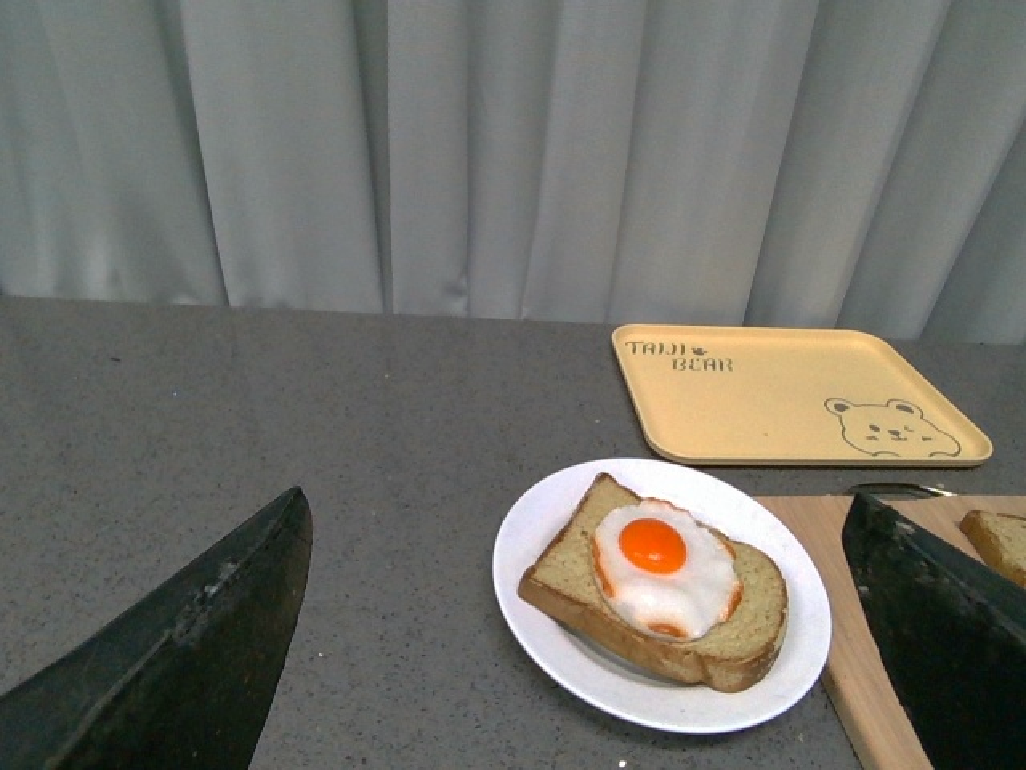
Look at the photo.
Query: How far off is the plate at 597,674 from whoever took this picture? (in cm) A rough figure will do. Spell it out.
Result: thirty-four centimetres
Query: Does the plate at 597,674 measure less than 45 centimetres from side to side? Answer yes or no.
Result: yes
